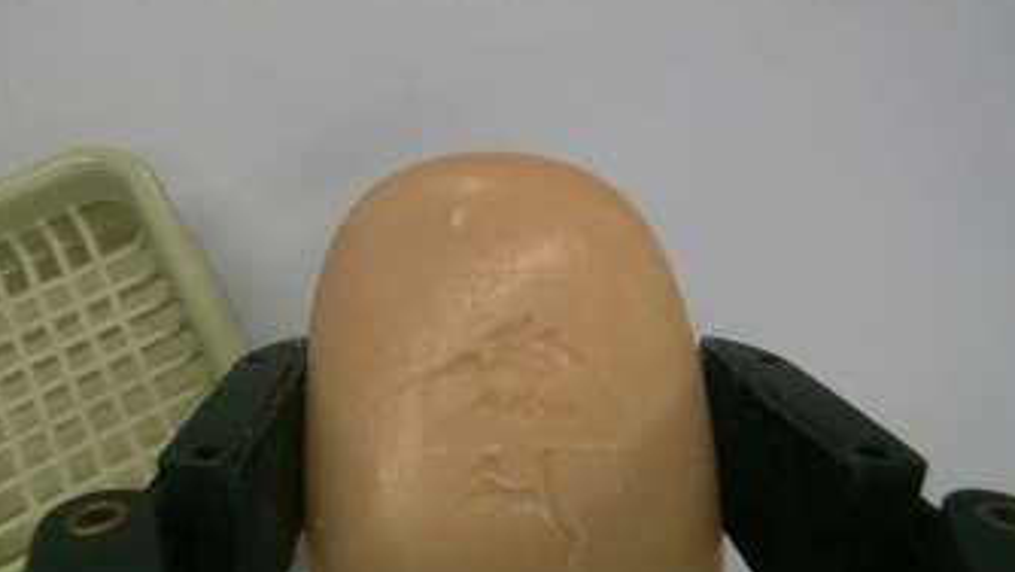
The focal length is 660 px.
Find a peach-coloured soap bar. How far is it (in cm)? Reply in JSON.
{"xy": [512, 506], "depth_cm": 7.4}
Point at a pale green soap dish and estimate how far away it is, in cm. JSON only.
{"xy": [34, 333], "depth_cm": 17.2}
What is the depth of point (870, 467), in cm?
6.4
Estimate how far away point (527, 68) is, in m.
0.232
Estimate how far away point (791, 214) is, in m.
0.207
